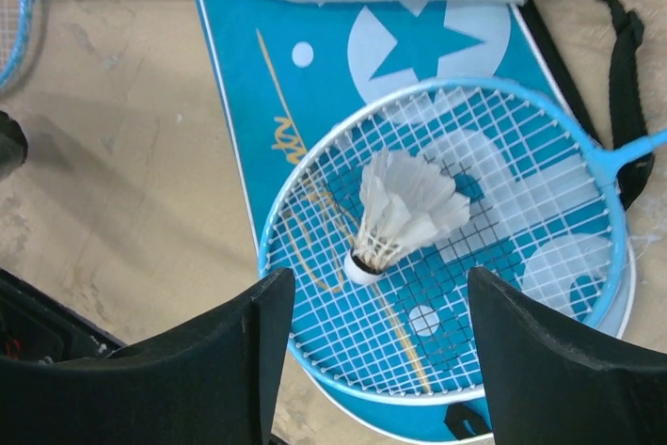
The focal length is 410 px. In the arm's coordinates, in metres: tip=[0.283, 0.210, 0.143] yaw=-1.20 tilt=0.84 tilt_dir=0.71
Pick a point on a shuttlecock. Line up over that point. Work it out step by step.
Shuttlecock: at (414, 207)
Spot straight below the gripper: (432, 243)
Error right in the picture: about -0.009 m
Error up in the picture: about 0.020 m
Picture right, in the arm's axes = (cos(yaw), sin(yaw)) = (cos(-1.20), sin(-1.20)) = (0.362, -0.932)
Picture up, in the arm's axes = (-sin(yaw), cos(yaw)) = (0.932, 0.362)
Move = error right * picture right + error up * picture up = -0.009 * (0.362, -0.932) + 0.020 * (0.932, 0.362) = (0.015, 0.016) m
Target = tip + move = (0.283, 0.210) + (0.015, 0.016) = (0.298, 0.226) m
Distance to move = sqrt(0.015^2 + 0.016^2) = 0.022 m
Lined up before moving (within 0.02 m)? 0.022 >= 0.02, so no
